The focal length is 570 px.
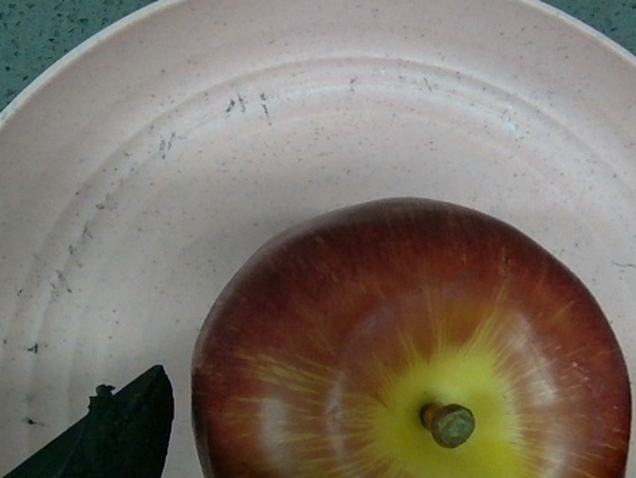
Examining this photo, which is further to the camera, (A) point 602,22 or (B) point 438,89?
(A) point 602,22

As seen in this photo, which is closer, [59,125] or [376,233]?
[376,233]

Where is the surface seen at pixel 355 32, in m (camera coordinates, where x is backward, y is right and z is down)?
(-0.164, 0.011, -0.058)

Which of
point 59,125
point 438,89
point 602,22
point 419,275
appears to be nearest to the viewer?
point 419,275

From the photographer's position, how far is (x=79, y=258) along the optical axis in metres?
0.15

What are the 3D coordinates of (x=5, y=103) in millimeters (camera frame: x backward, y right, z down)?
(-173, -90, -39)

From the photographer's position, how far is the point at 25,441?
134mm

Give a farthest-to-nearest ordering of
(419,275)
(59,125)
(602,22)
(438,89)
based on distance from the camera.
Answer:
(602,22) > (438,89) > (59,125) > (419,275)

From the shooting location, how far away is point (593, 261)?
0.16m

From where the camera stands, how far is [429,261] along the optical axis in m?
0.08

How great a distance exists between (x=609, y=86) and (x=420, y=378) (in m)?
0.12

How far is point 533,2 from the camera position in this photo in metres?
0.16

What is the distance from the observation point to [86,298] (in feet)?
0.48

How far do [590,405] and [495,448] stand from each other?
1.7cm

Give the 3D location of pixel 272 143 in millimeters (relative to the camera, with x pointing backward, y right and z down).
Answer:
(-163, -13, -26)

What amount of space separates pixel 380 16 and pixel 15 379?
0.439ft

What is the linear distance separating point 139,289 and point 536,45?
0.421ft

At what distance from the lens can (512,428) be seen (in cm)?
7.9

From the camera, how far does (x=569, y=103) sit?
16.5cm

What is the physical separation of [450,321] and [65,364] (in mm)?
103

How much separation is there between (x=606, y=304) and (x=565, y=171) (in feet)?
0.13

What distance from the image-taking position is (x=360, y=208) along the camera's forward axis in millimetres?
95
